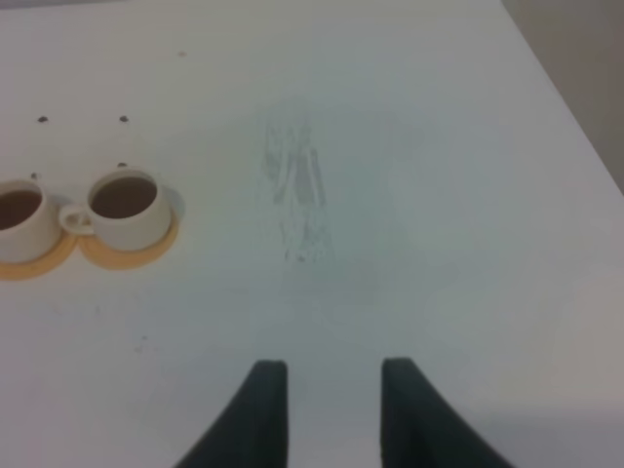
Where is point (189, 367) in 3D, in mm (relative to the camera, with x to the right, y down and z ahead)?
(-72, 78, 354)

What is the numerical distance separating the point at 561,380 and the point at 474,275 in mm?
85

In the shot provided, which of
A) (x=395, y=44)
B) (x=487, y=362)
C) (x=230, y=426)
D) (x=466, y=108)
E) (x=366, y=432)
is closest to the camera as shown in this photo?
(x=230, y=426)

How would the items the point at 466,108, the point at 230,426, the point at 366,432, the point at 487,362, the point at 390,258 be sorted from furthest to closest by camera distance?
the point at 466,108, the point at 390,258, the point at 487,362, the point at 366,432, the point at 230,426

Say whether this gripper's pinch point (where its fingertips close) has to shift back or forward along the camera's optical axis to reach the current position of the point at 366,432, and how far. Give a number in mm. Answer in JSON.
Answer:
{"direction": "forward", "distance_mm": 208}

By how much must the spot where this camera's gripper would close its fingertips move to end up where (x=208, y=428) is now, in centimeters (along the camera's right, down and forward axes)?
(-6.1, 7.6, 21.0)

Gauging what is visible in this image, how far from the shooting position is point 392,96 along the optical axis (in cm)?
52.3

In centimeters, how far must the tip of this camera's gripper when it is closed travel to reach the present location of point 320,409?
22.7

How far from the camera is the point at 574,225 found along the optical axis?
42.4cm

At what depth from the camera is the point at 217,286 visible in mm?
393

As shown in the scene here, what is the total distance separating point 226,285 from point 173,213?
0.078 meters

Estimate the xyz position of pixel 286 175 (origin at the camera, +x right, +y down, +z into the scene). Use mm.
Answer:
(-19, -49, 460)

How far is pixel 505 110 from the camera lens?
0.508 m

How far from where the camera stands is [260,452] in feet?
0.279

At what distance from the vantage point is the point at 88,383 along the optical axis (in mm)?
349

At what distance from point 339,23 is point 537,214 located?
0.967 ft

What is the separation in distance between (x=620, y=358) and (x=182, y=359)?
26.4 centimetres

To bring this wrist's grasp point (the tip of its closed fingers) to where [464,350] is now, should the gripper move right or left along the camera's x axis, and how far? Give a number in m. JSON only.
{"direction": "right", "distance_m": 0.090}

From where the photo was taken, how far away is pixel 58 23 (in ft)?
1.997

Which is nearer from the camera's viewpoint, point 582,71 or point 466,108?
point 466,108

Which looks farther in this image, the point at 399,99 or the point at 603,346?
the point at 399,99

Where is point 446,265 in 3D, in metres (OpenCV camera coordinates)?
(0.093, 0.019, 0.402)

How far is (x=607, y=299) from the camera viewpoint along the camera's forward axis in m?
0.383

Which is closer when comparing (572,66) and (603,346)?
(603,346)

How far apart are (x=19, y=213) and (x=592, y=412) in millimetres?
378

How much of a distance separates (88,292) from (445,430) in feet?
1.134

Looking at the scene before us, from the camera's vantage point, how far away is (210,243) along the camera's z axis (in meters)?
0.417
